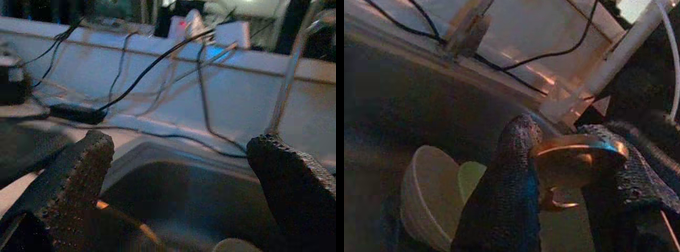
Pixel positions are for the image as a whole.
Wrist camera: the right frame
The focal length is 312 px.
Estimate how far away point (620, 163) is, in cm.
7.5
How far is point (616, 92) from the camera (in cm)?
61.4
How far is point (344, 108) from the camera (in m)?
0.40
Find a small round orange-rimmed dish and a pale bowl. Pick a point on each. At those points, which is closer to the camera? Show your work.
Small round orange-rimmed dish: pixel (577, 154), depth ≈ 7.5 cm
Pale bowl: pixel (431, 193), depth ≈ 41.6 cm
Depths: 7.5 < 41.6
Closer: small round orange-rimmed dish
